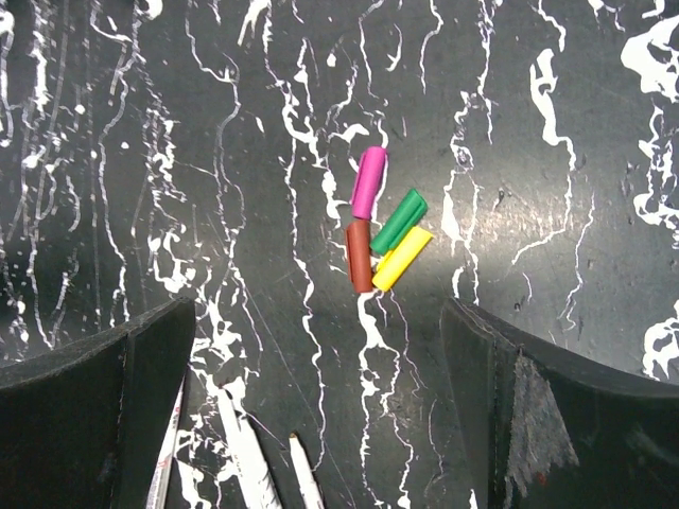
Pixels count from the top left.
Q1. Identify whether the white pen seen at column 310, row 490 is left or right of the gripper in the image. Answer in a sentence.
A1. In the photo, the white pen seen at column 310, row 490 is found to the left of the gripper.

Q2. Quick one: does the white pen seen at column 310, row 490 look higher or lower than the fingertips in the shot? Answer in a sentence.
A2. In the shot, the white pen seen at column 310, row 490 appears lower than the fingertips.

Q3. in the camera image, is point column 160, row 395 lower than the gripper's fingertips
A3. Yes.

